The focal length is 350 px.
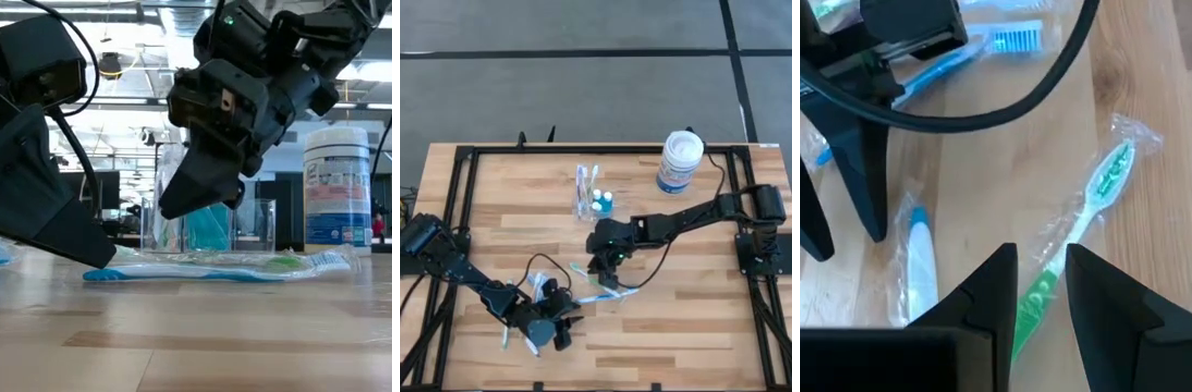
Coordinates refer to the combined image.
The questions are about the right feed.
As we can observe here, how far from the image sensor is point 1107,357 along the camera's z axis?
7.1cm

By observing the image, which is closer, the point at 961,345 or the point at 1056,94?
the point at 961,345

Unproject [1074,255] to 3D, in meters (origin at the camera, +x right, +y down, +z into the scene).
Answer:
(0.021, 0.016, 0.094)

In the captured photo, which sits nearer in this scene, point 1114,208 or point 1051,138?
point 1114,208

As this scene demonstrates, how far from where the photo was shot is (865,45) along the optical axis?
0.156 m

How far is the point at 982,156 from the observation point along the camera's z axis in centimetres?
19.2

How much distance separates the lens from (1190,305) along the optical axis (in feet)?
0.431

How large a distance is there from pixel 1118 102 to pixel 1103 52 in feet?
0.108

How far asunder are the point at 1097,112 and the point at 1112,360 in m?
0.132

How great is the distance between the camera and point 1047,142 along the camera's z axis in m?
0.179

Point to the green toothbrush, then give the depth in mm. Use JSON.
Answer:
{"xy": [1083, 223], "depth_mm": 158}

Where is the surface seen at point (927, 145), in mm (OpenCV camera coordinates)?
(-40, -30, 209)

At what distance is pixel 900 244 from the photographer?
19.3 cm

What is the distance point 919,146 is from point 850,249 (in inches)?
2.83

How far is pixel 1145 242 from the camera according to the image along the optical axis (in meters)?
0.145

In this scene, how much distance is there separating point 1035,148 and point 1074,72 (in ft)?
0.156

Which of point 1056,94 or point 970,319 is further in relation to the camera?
point 1056,94

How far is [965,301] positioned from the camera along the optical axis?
6.8 centimetres
